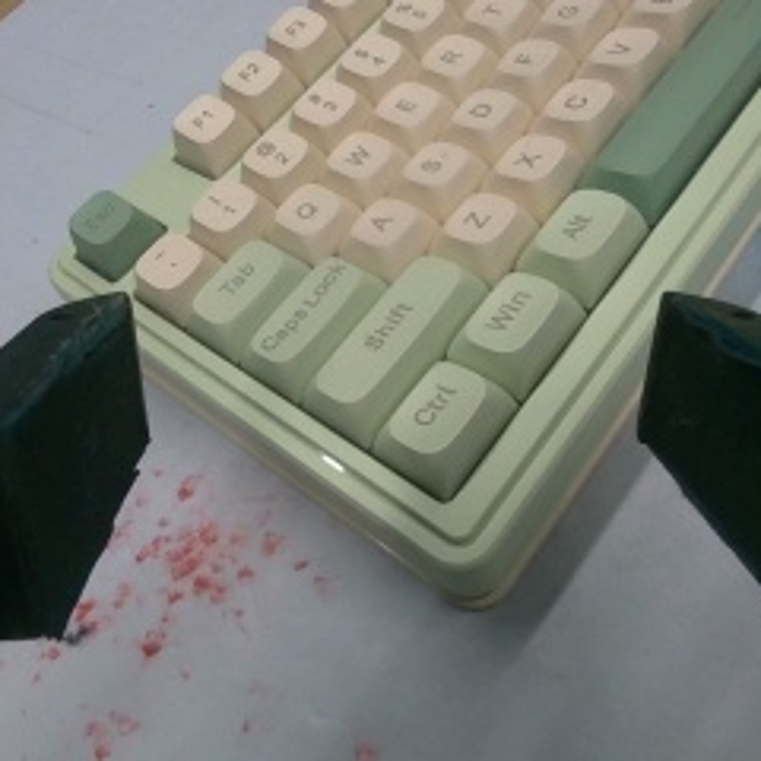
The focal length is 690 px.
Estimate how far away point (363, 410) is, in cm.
12.8
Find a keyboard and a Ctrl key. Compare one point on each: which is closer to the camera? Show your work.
Keyboard: pixel (401, 233), depth ≈ 14.6 cm
Ctrl key: pixel (445, 426), depth ≈ 12.0 cm
Comparison: 12.0 < 14.6
Answer: Ctrl key
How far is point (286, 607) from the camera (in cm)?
14.3
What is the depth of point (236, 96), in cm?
18.2
